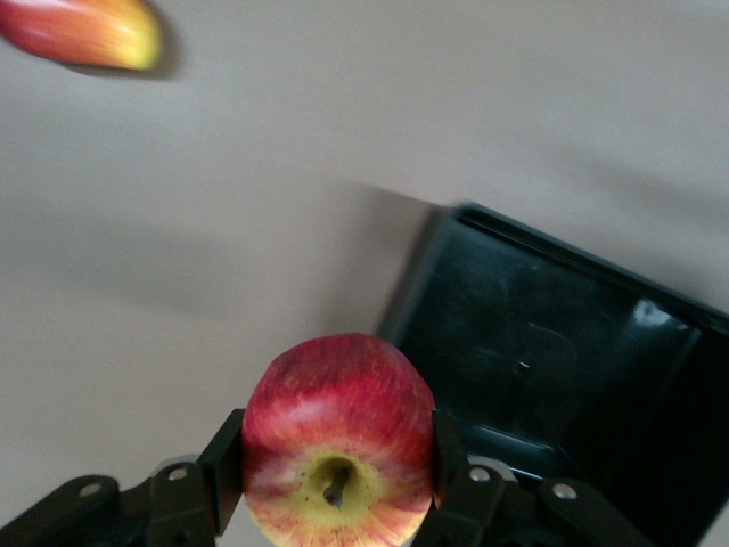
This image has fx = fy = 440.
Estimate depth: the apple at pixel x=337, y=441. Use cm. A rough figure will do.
13cm.
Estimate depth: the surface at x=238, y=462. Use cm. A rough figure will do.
14cm.
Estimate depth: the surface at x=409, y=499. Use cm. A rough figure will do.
14cm.
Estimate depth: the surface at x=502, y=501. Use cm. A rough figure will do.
10cm.
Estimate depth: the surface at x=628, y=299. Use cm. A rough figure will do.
42cm.
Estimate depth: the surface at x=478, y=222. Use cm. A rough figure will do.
38cm.
